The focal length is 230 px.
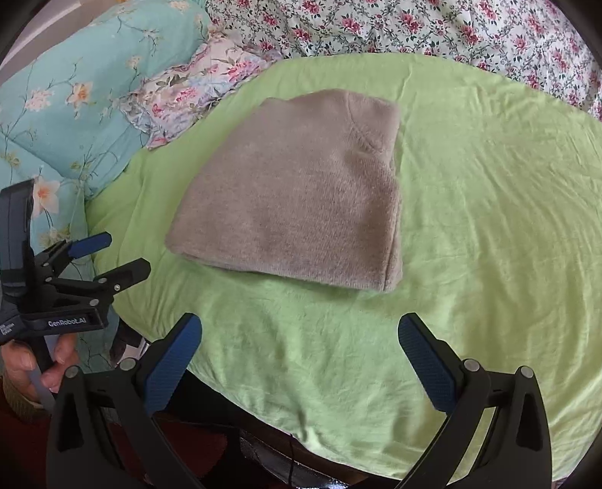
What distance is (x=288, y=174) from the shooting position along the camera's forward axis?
20.6cm

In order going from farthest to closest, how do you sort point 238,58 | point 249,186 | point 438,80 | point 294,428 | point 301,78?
point 238,58
point 301,78
point 438,80
point 249,186
point 294,428

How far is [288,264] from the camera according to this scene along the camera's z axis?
0.181 metres

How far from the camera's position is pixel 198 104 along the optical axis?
19.81 inches

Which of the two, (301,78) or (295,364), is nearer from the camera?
(295,364)

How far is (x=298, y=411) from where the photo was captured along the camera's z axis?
0.152 m

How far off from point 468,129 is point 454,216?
19.2 centimetres

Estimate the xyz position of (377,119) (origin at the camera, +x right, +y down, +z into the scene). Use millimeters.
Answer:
(88, -145, 235)

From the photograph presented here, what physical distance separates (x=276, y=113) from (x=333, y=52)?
0.393 metres

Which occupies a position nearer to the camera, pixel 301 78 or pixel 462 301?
pixel 462 301

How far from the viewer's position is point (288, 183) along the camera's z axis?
0.203m

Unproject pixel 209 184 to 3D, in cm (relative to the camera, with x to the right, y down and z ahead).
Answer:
(-9.3, -6.2, 22.3)

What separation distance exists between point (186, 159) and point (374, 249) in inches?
16.63

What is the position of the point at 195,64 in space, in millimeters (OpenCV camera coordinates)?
(-301, -520, 481)

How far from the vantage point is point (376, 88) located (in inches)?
13.92

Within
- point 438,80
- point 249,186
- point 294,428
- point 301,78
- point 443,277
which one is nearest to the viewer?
point 294,428

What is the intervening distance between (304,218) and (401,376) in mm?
147

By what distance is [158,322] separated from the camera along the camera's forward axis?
0.237m

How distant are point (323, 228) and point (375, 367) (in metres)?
0.115

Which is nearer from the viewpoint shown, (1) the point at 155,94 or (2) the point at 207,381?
(2) the point at 207,381

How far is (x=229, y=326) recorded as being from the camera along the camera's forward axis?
0.656 feet

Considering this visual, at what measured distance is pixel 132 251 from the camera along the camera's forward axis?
30.3cm

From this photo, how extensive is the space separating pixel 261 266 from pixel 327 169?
0.100m
